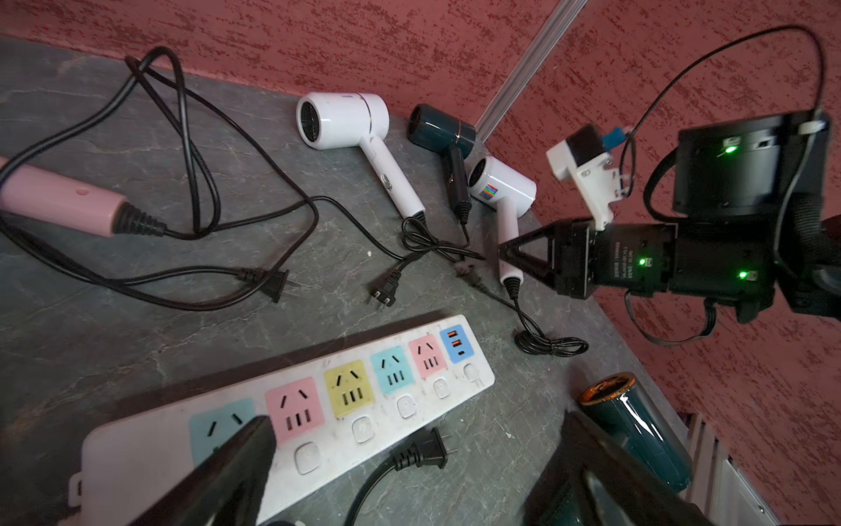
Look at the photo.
Taking the gripper as zero, is the power strip's sideways error toward the camera's right or left?
A) left
B) right
A
If you set aside whichever of the power strip and the white blow dryer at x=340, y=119 is farther from the camera, is the white blow dryer what remains?
A) yes
B) no
B
